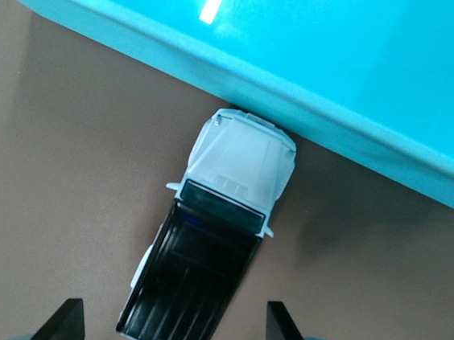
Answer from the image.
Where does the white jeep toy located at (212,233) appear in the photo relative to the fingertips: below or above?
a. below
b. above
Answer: b. above
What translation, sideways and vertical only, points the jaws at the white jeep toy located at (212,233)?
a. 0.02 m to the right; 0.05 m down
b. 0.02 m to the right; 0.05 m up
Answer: b. 0.02 m to the right; 0.05 m up
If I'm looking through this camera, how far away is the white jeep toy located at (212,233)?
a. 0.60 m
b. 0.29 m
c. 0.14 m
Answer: c. 0.14 m
